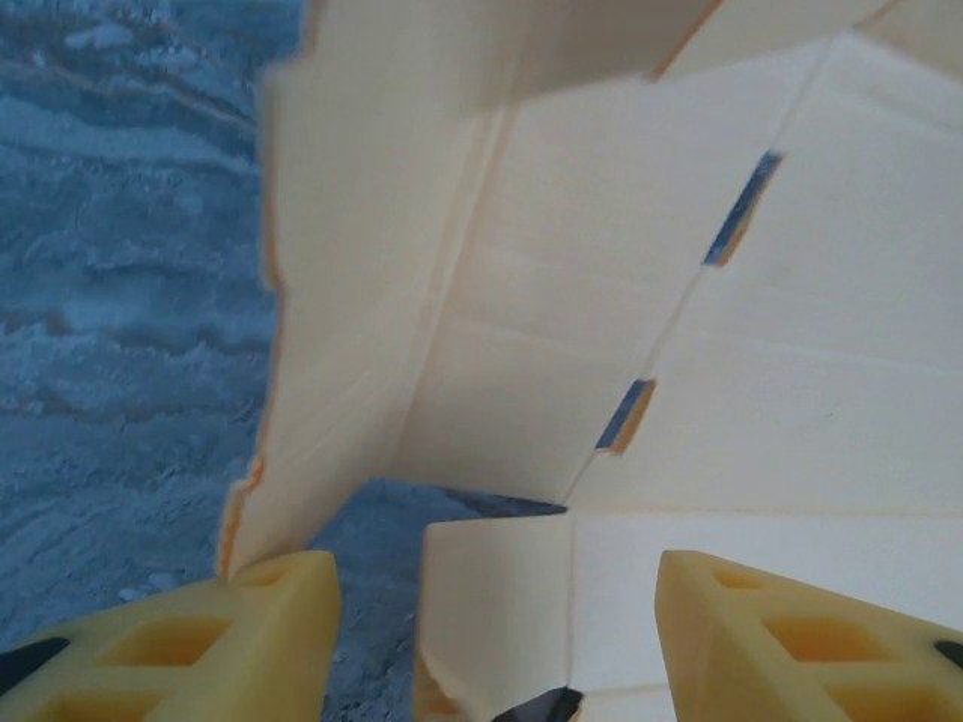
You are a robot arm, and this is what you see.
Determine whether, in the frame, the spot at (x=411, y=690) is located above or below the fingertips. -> The spot at (x=411, y=690) appears below the fingertips in the frame.
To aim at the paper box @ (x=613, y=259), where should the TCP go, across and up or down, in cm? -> Adjust 1.9 centimeters to the right and 4.5 centimeters up.
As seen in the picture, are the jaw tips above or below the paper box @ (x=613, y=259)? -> The jaw tips appear below the paper box @ (x=613, y=259) in the picture.
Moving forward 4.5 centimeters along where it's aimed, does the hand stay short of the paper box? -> Nope
